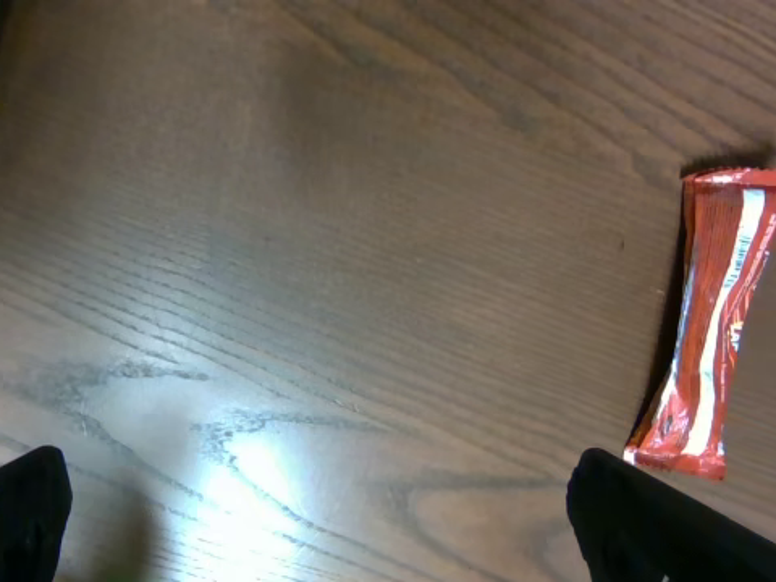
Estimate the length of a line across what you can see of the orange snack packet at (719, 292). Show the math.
True span ≈ 17.7 cm
Edge pixels: (680, 470), (746, 170)
Apparent span = √((746 − 680)² + (470 − 170)²) = 307 px
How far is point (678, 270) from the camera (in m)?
0.299
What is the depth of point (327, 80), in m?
0.267
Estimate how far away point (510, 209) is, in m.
0.286
